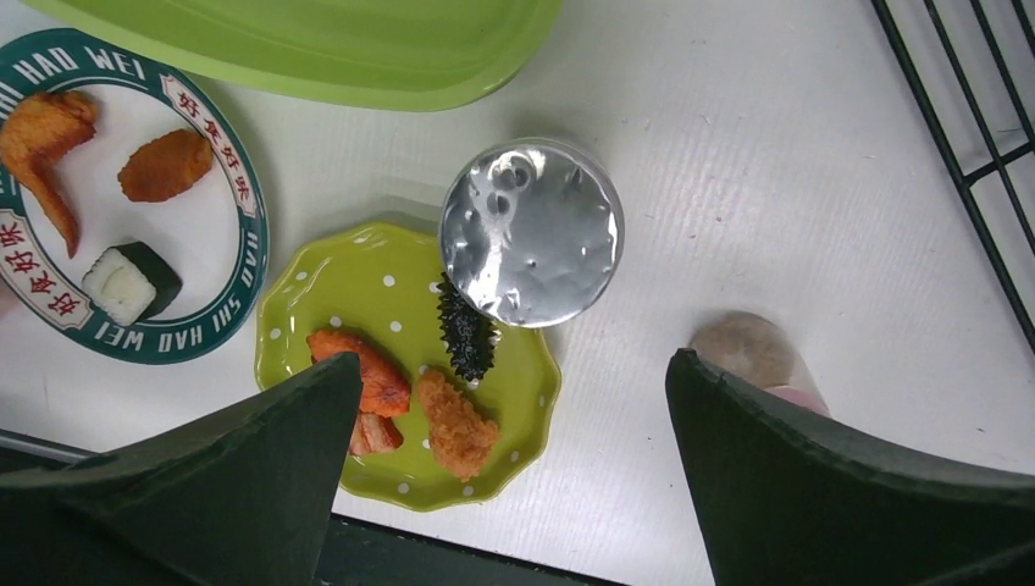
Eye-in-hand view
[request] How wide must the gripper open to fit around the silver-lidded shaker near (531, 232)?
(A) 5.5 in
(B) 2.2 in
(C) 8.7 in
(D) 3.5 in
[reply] (B)
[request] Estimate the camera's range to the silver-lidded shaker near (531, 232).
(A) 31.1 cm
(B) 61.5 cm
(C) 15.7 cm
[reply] (C)
